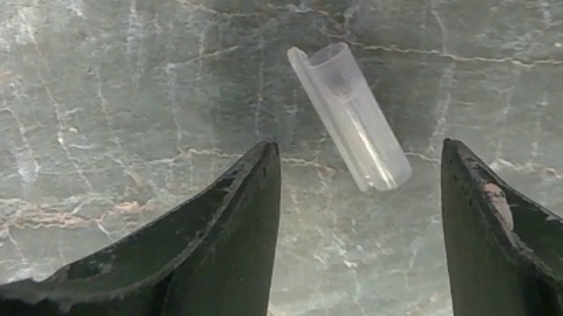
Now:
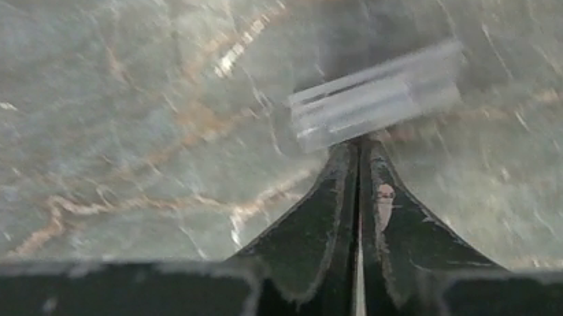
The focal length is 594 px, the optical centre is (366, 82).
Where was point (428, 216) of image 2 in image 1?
on the gripper
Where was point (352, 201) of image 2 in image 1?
on the gripper
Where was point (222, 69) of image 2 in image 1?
out of view
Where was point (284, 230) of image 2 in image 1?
on the gripper
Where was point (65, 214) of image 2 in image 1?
out of view
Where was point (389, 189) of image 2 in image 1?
on the gripper
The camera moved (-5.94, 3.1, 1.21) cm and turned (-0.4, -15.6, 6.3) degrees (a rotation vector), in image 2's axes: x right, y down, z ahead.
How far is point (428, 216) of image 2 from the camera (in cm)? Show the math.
Match in image 1: it moves with the camera, so can't triangulate
Depth by eye ≈ 9.6 cm
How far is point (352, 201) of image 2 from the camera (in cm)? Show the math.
Match in image 1: it moves with the camera, so can't triangulate
Depth by eye ≈ 10.4 cm
